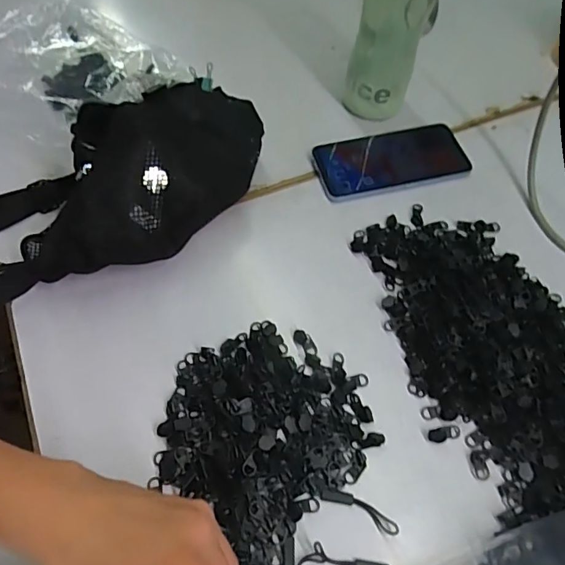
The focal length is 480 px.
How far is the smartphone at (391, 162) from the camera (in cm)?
51.2
